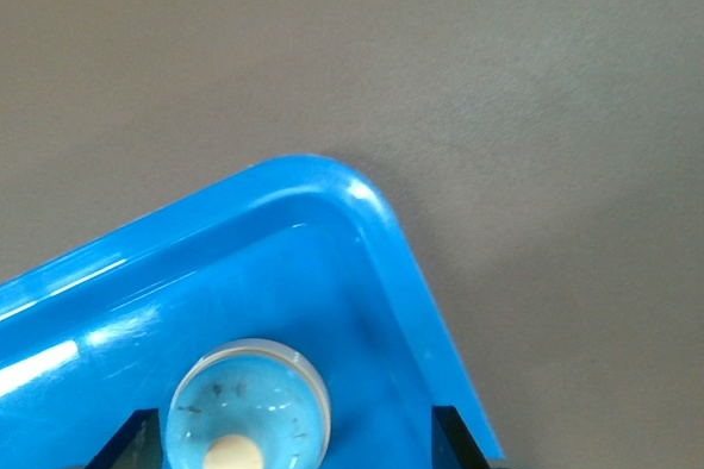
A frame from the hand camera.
Which direction, left or right, would a camera pan that heads toward the tray located at [86, 306]? -> Left.
Which border of the frame, right or left, lies furthest from the tray located at [86, 306]? -> Right.
